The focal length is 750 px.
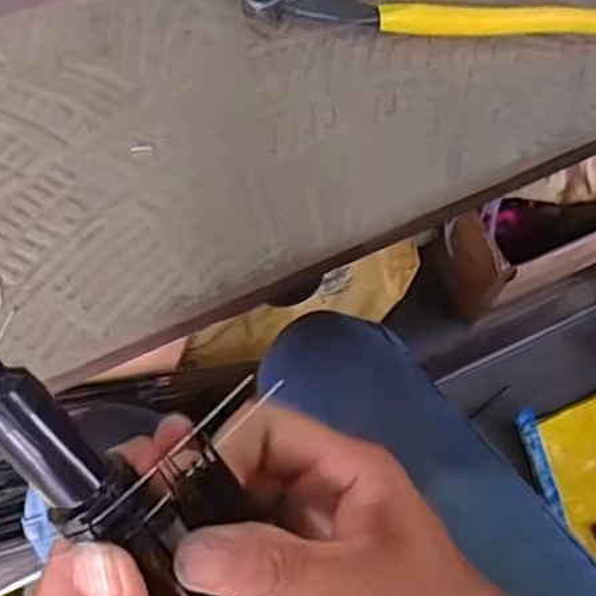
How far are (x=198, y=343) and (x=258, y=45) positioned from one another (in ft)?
2.589

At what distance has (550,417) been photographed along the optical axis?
1.057 m

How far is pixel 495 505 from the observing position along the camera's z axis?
44.9cm

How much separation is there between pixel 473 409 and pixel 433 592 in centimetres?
88.6

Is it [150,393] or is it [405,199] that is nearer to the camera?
[405,199]

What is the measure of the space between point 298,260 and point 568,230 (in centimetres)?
84.6

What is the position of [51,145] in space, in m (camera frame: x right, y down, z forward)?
(-0.105, -0.065, 0.326)

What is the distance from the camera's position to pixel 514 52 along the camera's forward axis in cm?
34.4

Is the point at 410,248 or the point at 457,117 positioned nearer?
the point at 457,117

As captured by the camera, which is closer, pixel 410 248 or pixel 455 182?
pixel 455 182

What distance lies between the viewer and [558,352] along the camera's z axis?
3.552 feet

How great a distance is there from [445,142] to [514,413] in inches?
32.74

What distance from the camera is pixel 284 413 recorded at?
9.68 inches

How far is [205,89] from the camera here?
1.102ft

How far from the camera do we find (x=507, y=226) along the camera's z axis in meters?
1.030

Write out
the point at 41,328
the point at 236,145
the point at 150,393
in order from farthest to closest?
1. the point at 150,393
2. the point at 236,145
3. the point at 41,328

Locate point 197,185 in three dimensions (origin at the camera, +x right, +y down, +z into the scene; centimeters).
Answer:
(-4.2, -4.7, 31.7)

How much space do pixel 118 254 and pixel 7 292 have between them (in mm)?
45

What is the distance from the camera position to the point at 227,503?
21.7 cm

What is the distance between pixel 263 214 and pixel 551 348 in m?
0.864

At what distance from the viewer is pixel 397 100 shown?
33.5 cm

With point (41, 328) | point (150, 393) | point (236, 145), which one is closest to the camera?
point (41, 328)

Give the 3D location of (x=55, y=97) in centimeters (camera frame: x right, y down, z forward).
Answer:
(-10.7, -8.8, 33.5)
